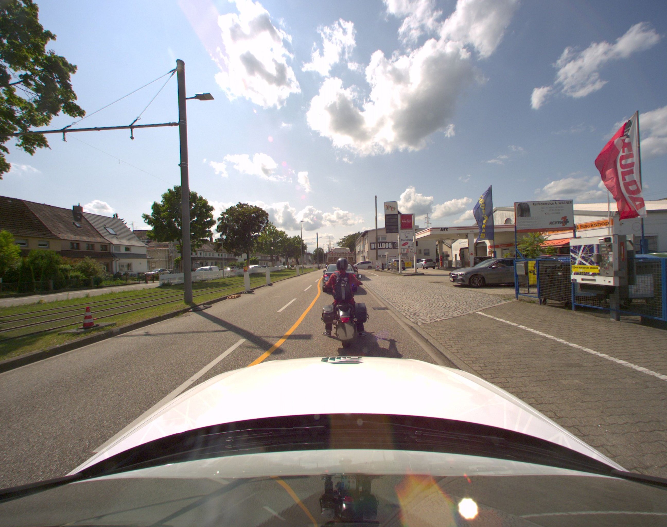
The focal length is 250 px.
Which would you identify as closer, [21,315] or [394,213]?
[21,315]

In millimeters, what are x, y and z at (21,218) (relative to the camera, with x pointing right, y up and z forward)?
(-35760, 4796, 28160)

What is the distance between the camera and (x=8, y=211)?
27627 mm

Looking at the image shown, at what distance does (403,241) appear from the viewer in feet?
84.1

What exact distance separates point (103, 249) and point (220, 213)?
53.9 feet

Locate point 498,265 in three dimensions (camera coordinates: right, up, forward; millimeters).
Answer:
(7930, -173, 12378)

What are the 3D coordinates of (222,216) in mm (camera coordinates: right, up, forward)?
(-19508, 7575, 42092)

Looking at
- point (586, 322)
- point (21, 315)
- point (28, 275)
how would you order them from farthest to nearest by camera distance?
point (28, 275), point (21, 315), point (586, 322)

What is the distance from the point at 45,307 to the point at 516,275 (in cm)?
1960

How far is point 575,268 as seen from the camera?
5820 mm

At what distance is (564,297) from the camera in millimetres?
6633

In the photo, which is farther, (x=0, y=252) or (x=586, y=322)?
(x=0, y=252)

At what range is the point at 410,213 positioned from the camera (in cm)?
2553

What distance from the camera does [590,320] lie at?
17.1 feet

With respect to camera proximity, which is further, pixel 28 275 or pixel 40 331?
pixel 28 275

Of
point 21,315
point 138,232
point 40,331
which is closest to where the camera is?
point 40,331

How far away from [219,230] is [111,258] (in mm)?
15028

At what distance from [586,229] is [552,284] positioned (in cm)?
2316

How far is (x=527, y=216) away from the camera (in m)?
8.22

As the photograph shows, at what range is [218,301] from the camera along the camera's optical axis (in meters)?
11.5

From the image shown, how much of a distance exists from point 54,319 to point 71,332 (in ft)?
13.4

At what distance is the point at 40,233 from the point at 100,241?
6663 millimetres

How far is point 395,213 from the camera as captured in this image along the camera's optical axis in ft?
83.4
